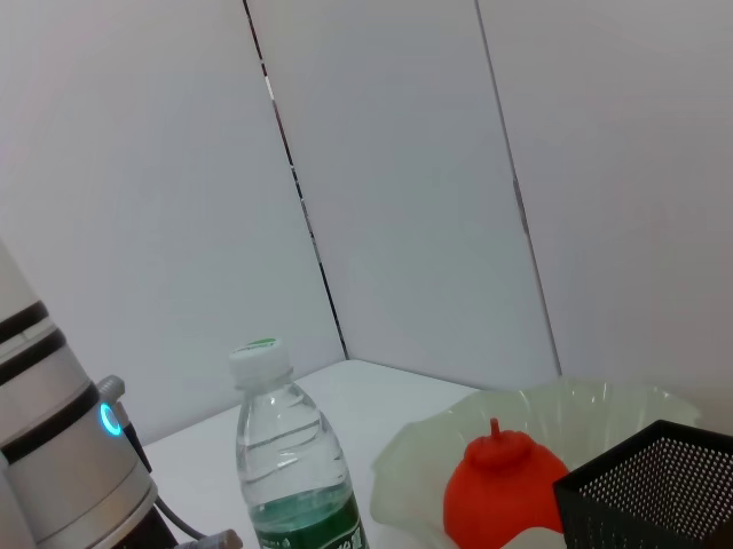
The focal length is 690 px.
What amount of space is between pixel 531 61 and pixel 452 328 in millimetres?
304

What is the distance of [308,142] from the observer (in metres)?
0.86

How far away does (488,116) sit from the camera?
1.916ft

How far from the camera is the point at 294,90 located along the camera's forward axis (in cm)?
84.5

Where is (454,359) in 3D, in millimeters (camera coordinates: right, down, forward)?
(87, 91, 753)

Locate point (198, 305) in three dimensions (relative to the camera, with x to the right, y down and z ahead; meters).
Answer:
(-0.220, 0.038, 0.870)

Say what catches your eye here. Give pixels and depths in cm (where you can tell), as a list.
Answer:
- fruit plate (619, 412): 50.1 cm
- bottle (286, 456): 37.7 cm
- orange (498, 486): 41.8 cm
- black mesh pen holder (653, 486)

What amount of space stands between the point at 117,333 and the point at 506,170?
0.50m

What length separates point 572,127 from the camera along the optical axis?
1.694 ft

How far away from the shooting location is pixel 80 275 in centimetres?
80.3

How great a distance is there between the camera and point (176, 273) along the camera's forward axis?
2.805 ft

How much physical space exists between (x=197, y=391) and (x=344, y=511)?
1.745 feet

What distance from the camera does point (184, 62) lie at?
0.84 metres

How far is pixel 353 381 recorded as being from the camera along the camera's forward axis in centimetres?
86.0

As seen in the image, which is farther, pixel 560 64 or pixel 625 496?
pixel 560 64

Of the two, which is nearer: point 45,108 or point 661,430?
point 661,430

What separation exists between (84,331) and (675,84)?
66.7 cm

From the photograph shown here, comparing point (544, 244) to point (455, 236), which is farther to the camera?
point (455, 236)
